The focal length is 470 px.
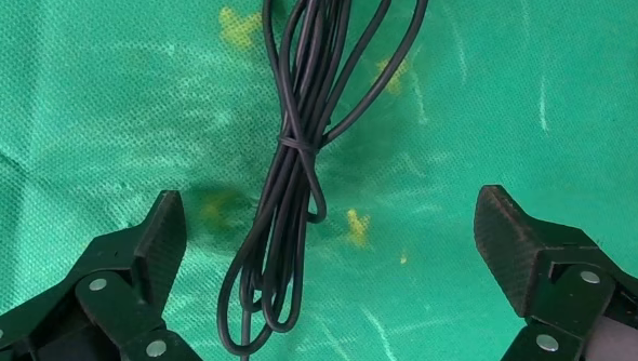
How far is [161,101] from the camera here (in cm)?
14.5

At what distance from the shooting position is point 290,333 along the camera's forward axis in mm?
183

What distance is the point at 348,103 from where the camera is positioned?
0.165 m

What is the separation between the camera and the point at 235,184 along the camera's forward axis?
0.159 m

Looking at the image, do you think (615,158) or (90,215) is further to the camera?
(615,158)

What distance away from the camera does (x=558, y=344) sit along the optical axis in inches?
3.27

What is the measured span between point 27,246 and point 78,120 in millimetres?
43

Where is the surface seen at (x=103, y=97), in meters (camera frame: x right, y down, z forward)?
(-0.065, -0.025, 0.139)

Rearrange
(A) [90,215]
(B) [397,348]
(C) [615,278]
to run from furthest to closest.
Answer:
(B) [397,348]
(A) [90,215]
(C) [615,278]

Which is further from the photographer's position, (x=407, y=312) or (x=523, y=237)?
(x=407, y=312)

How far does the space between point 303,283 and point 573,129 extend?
130 millimetres

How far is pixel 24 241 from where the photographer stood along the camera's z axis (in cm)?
14.2

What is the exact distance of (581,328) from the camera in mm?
87

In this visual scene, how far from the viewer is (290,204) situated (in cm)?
15.2

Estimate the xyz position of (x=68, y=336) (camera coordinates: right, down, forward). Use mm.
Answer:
(-50, 31, 92)

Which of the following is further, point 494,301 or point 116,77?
point 494,301

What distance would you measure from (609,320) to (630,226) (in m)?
0.154

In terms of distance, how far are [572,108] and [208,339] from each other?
0.172m

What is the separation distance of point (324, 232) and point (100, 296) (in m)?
0.094

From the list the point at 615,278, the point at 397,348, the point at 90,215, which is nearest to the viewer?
the point at 615,278

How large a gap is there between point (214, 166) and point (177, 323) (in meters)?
0.059

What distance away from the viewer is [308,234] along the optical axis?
0.173 metres

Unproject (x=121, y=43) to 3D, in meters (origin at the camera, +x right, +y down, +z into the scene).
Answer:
(-0.058, -0.041, 0.137)
